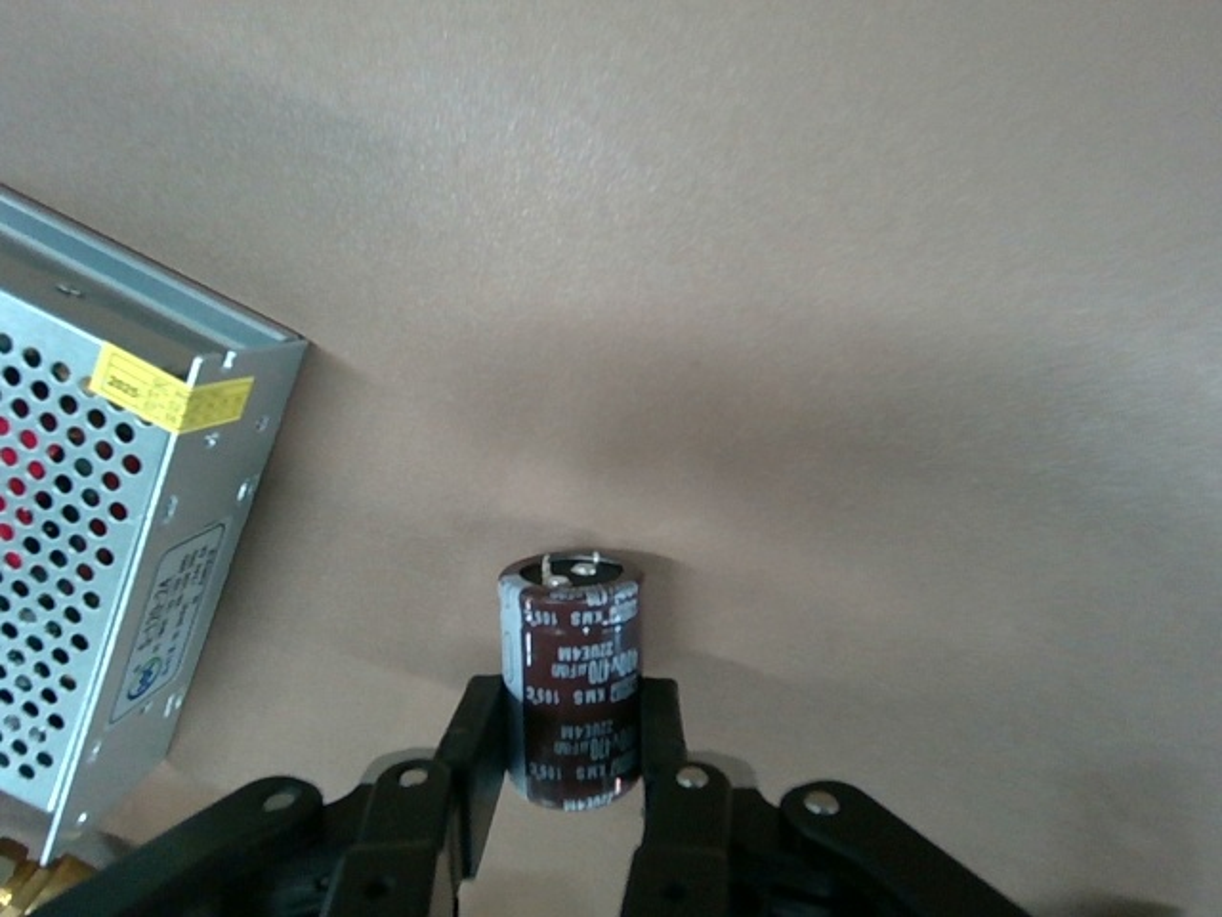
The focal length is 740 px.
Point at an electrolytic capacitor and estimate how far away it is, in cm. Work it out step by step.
Location: (573, 669)
Endpoints: (569, 553), (569, 810)
Size in the image = 810 − 553 = 257 px
Actual size ≈ 5.2 cm
Distance from the camera = focal length × actual size / size in the image = 740 × 5.2 / 257 = 15.0 cm
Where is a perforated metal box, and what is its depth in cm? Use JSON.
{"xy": [115, 574], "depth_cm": 14.8}
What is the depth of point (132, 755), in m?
0.183
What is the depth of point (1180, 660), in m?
0.162
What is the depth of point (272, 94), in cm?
15.8
